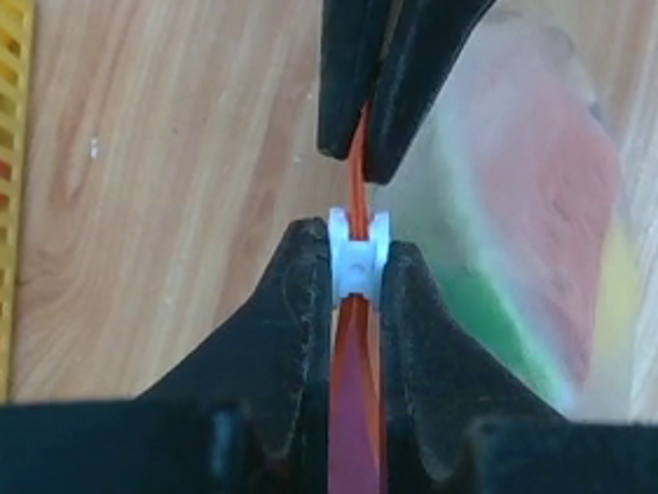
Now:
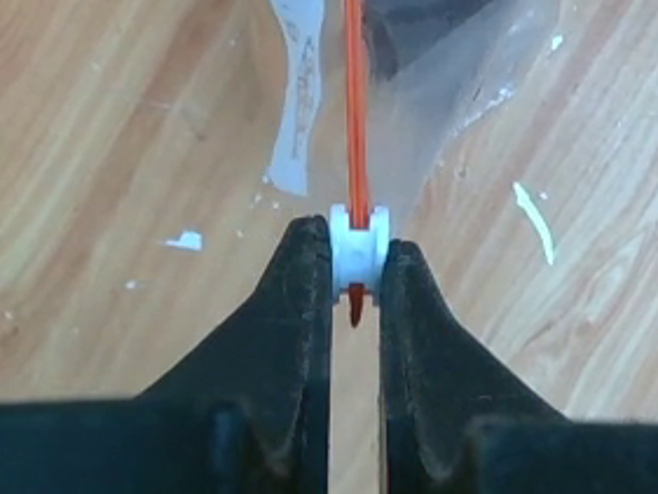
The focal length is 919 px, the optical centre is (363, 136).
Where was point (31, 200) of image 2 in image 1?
hidden
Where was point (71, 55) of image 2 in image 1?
[145, 294]
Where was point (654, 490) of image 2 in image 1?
on the gripper
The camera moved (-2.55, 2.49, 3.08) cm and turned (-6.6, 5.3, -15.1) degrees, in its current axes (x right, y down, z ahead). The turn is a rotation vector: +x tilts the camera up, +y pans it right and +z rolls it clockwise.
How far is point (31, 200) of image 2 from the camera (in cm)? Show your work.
Same point in image 1: hidden, so can't triangulate
Depth by eye ≈ 37.0 cm
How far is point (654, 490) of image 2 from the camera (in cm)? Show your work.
Same point in image 1: it moves with the camera, so can't triangulate
Depth by eye ≈ 3.3 cm
